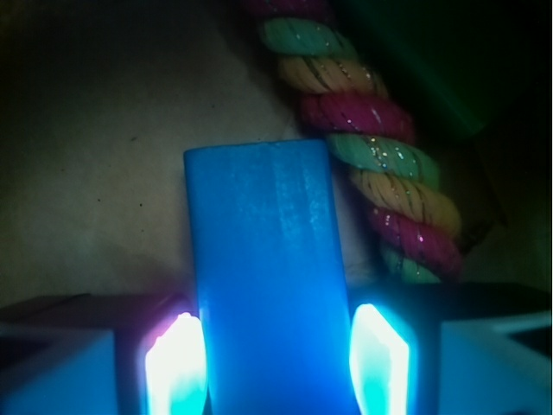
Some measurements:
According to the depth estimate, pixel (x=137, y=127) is 7.6 cm from the camera.
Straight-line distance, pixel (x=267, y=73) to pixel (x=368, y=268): 6.2 cm.
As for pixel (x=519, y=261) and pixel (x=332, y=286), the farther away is pixel (x=519, y=261).
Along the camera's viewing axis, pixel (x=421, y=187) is 6.3 cm out.
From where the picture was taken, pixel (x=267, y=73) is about 8.3 cm away.
